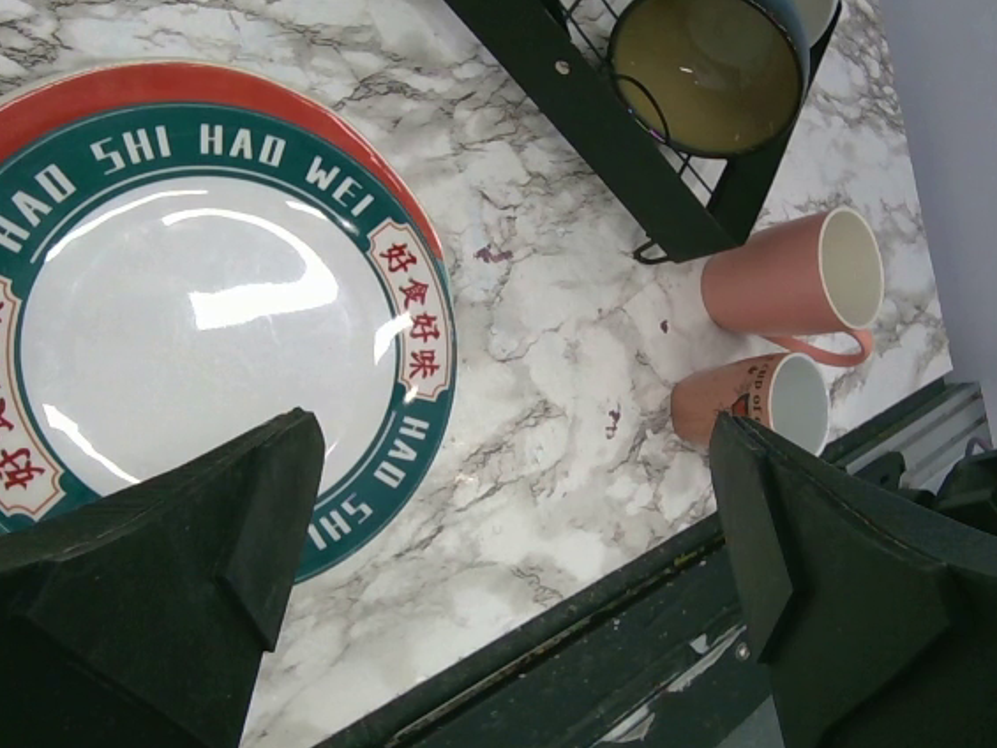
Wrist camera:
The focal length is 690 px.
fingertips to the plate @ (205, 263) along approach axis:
5.2 inches.
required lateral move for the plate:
Left.
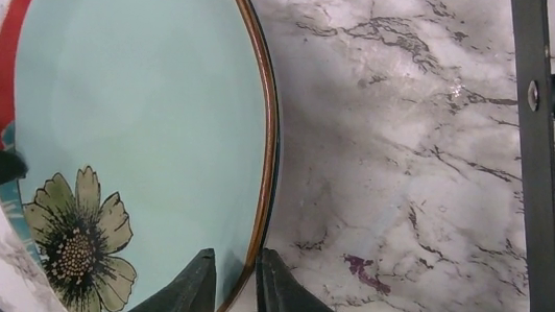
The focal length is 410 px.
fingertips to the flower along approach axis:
2.2 inches.
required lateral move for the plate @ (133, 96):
Left.
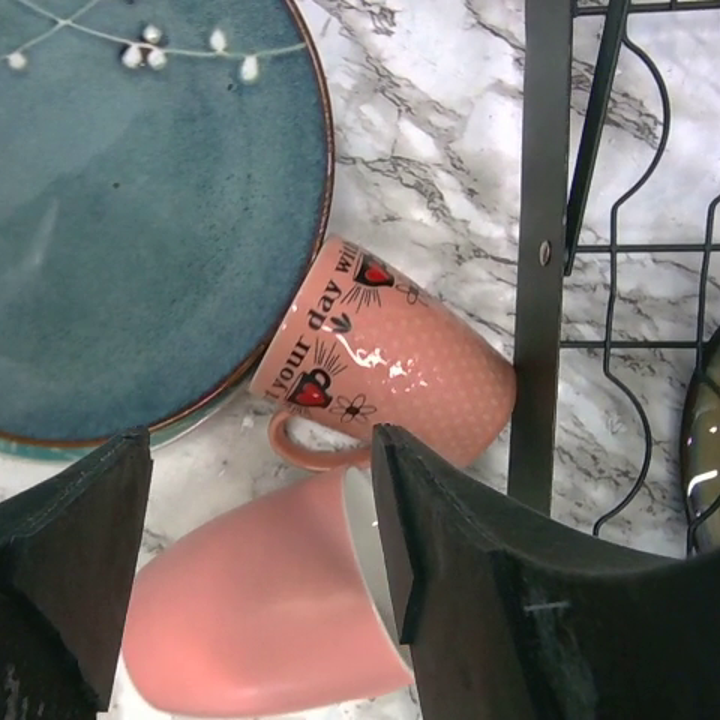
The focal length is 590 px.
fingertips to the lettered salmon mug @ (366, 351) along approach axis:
2.0 inches.
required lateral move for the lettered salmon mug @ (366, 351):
Right.
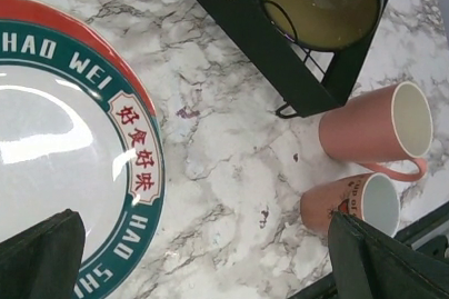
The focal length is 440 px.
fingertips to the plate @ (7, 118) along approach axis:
5.2 inches.
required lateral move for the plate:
Left.
